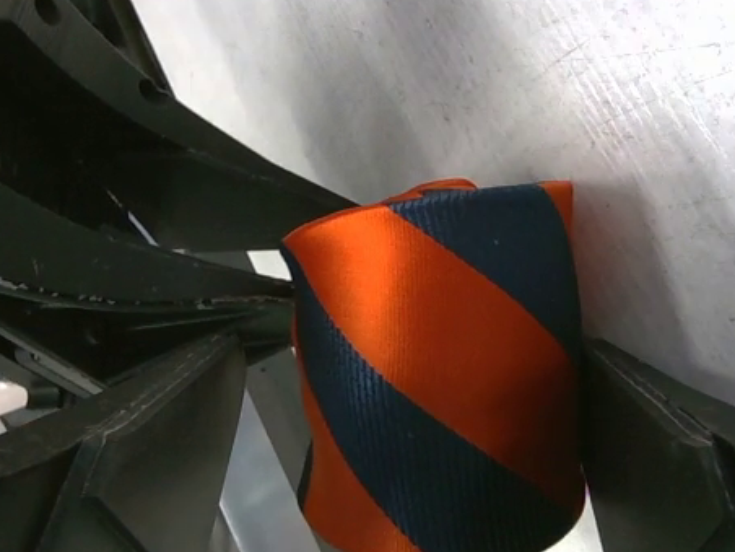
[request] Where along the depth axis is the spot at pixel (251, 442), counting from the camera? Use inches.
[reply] 21.1in, roughly.
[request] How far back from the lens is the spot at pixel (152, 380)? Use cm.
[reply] Depth: 11.2cm.
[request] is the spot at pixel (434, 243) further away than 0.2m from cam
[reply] Nope.
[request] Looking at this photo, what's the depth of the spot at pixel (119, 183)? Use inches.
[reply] 7.5in or so.
